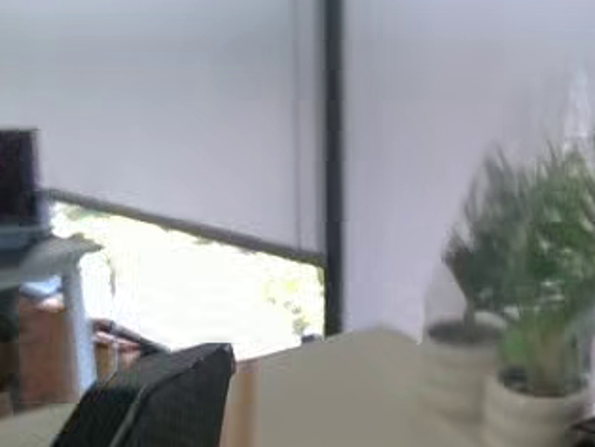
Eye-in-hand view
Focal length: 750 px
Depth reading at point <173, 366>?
8.9 cm
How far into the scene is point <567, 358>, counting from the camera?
63.6 cm
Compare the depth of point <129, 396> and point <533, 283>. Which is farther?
point <533, 283>
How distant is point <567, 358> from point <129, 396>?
62.3 cm
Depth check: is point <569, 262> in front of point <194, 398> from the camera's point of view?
no
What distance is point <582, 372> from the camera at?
64.4 cm
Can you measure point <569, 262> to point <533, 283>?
3.4 cm
